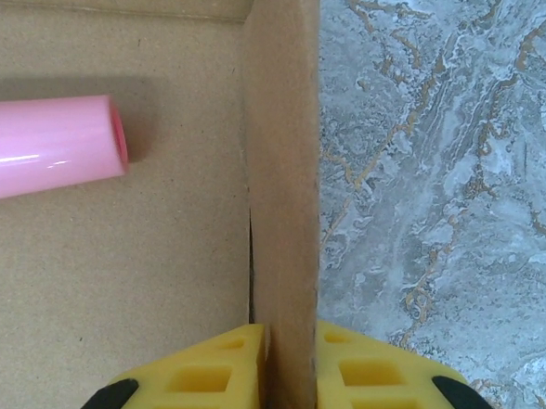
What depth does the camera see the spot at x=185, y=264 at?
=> 11.2 cm
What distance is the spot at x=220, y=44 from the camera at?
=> 11.5 cm
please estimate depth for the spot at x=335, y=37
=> 12.2 cm
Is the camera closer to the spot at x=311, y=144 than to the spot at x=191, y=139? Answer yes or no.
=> yes
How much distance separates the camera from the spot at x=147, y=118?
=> 11.2 cm
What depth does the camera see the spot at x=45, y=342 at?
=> 10.7 cm
